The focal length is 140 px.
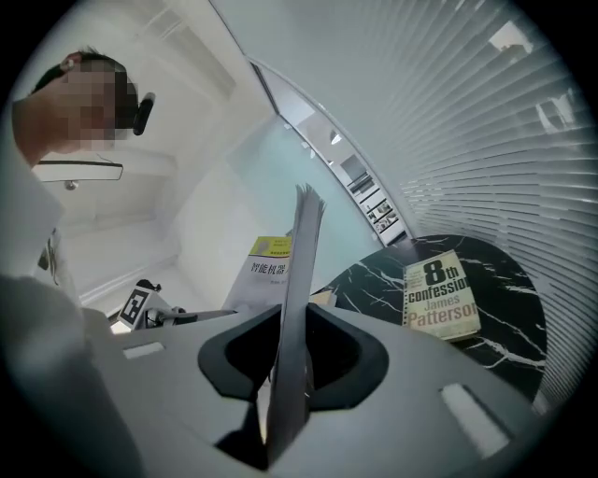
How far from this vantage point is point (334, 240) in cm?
174.1

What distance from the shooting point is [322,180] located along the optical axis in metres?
1.63

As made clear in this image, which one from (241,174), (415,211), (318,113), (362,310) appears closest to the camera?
(362,310)

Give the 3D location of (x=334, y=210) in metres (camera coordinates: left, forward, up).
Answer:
(-0.434, 1.677, 0.300)

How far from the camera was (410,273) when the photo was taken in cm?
35.8

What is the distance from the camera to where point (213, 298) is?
2.24m

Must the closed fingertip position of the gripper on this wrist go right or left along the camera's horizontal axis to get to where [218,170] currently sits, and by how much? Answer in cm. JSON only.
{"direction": "left", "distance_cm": 117.1}

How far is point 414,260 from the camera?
0.42 metres

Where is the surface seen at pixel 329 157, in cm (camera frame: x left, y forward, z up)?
(-73.3, 315.8, 190.4)

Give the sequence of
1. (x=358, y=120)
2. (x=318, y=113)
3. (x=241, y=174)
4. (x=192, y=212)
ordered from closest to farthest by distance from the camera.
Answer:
1. (x=358, y=120)
2. (x=318, y=113)
3. (x=241, y=174)
4. (x=192, y=212)

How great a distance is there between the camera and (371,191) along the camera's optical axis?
188.5 cm

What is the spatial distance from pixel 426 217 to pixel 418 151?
0.32m

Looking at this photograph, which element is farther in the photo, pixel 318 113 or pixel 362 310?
pixel 318 113

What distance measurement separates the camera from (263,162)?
1664mm

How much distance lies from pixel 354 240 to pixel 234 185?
1.75 m

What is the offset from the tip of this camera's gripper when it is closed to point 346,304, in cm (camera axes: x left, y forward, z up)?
(-19.1, 40.1, -22.2)

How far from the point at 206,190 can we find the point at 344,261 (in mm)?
2256

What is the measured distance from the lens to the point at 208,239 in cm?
200.7

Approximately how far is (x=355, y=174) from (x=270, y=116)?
7.237 feet

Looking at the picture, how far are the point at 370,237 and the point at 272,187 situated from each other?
4.593 feet

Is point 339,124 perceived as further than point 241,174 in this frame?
No

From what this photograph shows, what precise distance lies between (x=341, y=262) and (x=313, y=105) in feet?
5.44

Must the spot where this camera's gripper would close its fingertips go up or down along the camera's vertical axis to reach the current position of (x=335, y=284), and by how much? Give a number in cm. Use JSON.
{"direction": "down", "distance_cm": 19.9}

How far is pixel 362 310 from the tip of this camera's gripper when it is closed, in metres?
0.44

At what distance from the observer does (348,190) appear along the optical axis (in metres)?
1.62

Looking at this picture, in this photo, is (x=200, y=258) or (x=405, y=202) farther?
(x=200, y=258)

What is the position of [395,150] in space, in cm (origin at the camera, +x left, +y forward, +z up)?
(-37.6, 43.9, 33.0)
